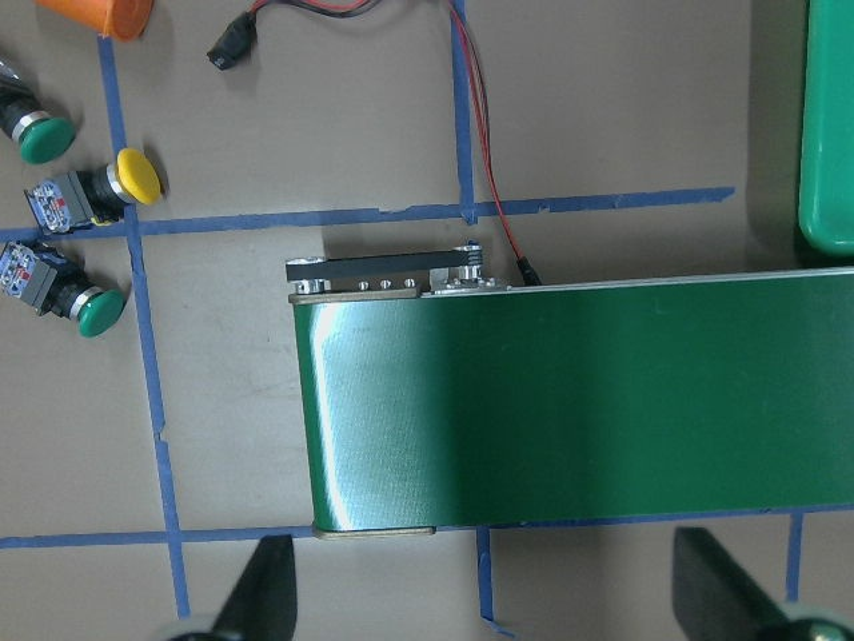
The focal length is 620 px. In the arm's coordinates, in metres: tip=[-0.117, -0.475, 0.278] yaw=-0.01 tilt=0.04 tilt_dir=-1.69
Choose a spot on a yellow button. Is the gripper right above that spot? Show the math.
Yellow button: at (131, 172)
Spot straight below the gripper: (454, 360)
Gap right in the picture ≈ -0.211 m
Gap up in the picture ≈ 0.121 m
Picture right, in the arm's axes = (cos(yaw), sin(yaw)) = (cos(-0.01), sin(-0.01)) = (1.000, -0.010)
Picture up, in the arm's axes = (-sin(yaw), cos(yaw)) = (0.010, 1.000)
Move = gap right × picture right + gap up × picture up = -0.211 × (1.000, -0.010) + 0.121 × (0.010, 1.000) = (-0.210, 0.123) m
Goal = tip + move = (-0.117, -0.475) + (-0.210, 0.123) = (-0.327, -0.352) m
Distance to move = √((-0.210)² + 0.123²) = 0.243 m
Lined up (within 0.02 m)? 0.243 ≥ 0.02, so no
